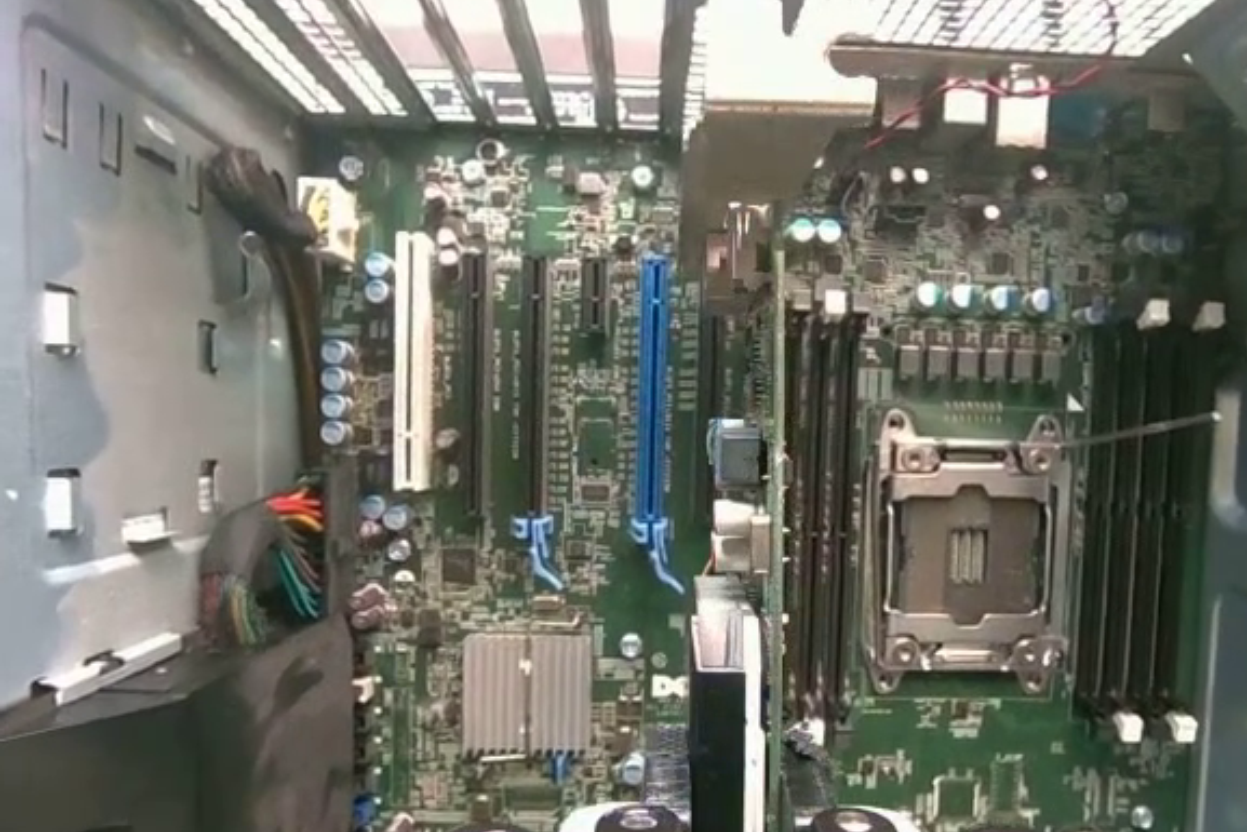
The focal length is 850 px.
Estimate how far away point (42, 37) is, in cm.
16.9
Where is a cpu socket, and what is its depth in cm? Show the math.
Location: (967, 521)
Opposite edges: (966, 670), (969, 438)
Span in pixels = √((969 - 966)² + (670 - 438)²) = 232 px
Actual span ≈ 8.4 cm
Depth = focal length · actual span / span in pixels = 850 · 8.4 / 232 = 30.8 cm
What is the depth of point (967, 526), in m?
0.31
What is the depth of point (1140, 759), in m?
0.32
